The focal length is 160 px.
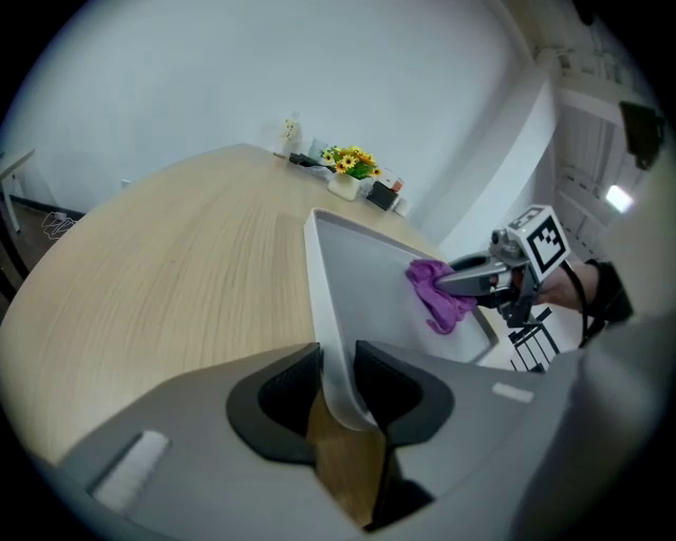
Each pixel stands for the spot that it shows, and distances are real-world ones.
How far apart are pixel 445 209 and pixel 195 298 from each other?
55.39 inches

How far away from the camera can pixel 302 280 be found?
0.515 feet

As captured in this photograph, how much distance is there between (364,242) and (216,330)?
0.240 m

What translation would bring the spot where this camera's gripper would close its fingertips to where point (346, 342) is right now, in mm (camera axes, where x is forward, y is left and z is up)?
(10, 2, -6)

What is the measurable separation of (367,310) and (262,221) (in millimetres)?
173

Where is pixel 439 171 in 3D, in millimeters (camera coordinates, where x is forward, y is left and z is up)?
(902, -704, 679)

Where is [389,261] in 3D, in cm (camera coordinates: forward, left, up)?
(26.5, -8.6, 1.2)

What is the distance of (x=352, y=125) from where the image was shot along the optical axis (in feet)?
2.083

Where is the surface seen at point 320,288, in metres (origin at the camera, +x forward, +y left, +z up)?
(0.131, 0.015, -0.017)

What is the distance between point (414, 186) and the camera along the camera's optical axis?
0.944 meters

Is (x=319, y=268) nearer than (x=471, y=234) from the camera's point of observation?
Yes

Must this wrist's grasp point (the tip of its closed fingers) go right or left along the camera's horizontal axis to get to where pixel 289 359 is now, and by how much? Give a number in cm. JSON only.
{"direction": "left", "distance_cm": 3.4}

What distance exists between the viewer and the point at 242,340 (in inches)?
3.56

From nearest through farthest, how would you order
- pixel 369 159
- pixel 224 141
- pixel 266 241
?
pixel 266 241 < pixel 369 159 < pixel 224 141

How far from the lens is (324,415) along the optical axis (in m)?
0.090

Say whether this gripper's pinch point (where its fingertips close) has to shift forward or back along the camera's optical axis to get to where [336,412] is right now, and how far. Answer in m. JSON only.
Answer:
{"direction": "back", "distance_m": 0.024}

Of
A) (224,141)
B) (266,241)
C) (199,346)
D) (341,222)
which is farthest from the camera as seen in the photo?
(224,141)

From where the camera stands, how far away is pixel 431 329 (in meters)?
0.183

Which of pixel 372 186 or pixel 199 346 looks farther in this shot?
pixel 372 186

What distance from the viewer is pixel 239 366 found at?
2.37 inches

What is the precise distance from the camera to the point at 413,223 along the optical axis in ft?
3.796

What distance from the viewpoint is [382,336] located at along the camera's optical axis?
0.460 feet

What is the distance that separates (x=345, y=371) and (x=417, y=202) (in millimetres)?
1225

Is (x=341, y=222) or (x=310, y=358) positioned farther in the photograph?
(x=341, y=222)

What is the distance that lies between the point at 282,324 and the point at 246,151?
66.9cm

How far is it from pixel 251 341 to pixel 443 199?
1441 mm

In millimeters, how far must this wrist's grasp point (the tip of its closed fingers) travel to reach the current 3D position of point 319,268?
68
